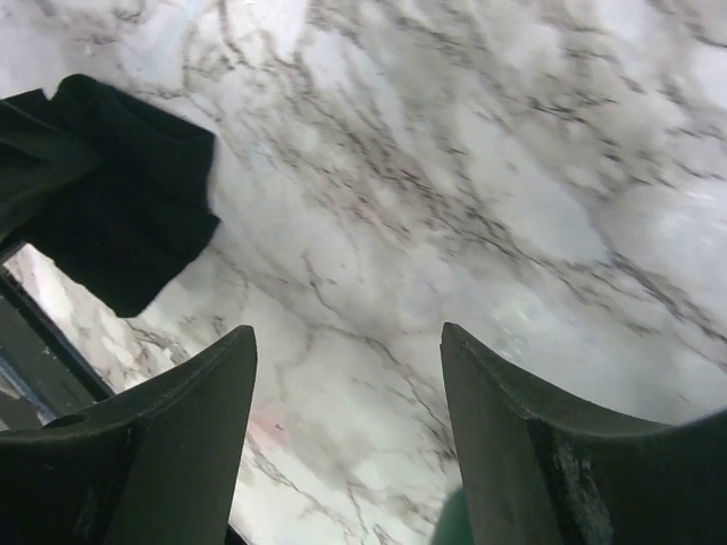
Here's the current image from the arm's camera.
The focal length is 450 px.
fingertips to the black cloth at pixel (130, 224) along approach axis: 0.067 metres
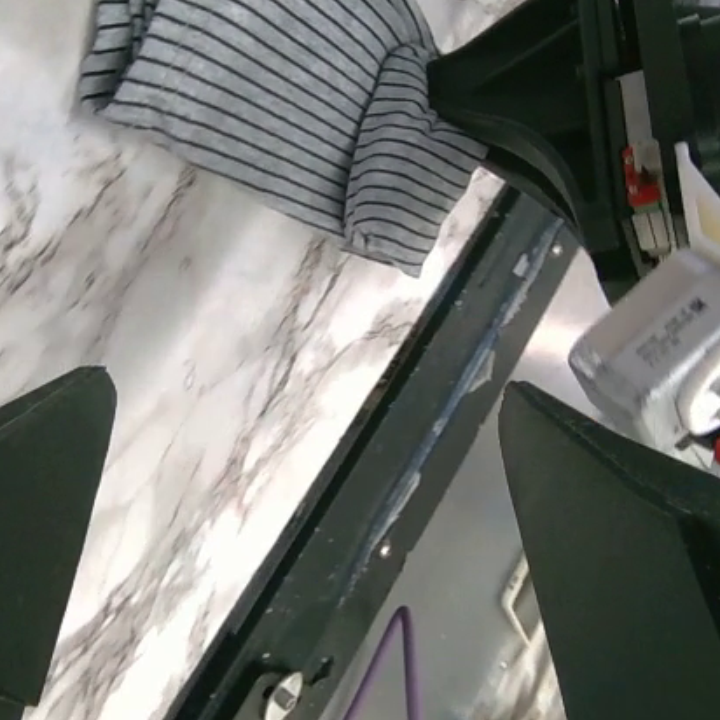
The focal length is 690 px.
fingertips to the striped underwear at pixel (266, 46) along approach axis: 0.126 metres
